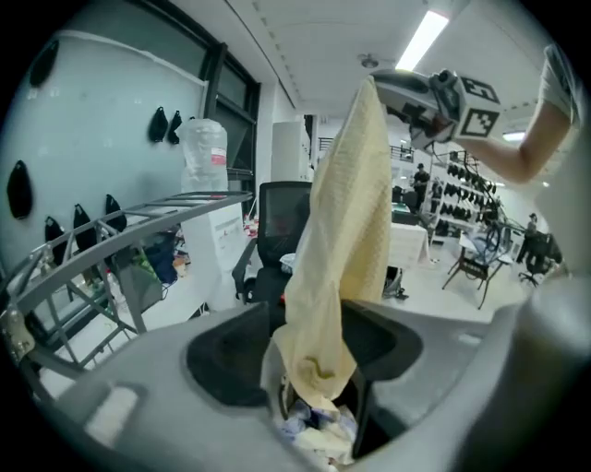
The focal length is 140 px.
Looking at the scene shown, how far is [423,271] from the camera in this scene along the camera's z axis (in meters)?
1.565

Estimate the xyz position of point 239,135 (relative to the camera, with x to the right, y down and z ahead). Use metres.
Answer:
(-0.865, -1.336, 1.582)

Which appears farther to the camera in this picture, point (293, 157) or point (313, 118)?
point (313, 118)

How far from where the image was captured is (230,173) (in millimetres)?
1451

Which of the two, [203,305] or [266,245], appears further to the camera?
[203,305]

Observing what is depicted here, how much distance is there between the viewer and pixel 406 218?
89.7 centimetres

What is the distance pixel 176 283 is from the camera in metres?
0.689

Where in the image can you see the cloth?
(342, 240)

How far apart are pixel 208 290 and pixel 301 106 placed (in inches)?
145.46

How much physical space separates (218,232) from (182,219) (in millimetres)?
549

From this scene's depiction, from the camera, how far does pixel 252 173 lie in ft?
6.229

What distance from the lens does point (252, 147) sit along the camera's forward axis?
1753 millimetres

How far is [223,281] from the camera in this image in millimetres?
773

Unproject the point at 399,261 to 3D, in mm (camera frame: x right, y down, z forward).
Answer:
(707, 207, 896)

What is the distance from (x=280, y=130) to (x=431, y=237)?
3.664 metres

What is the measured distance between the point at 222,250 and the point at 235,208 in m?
0.279

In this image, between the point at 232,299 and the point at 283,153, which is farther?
the point at 283,153

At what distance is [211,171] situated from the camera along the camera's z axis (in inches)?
25.25
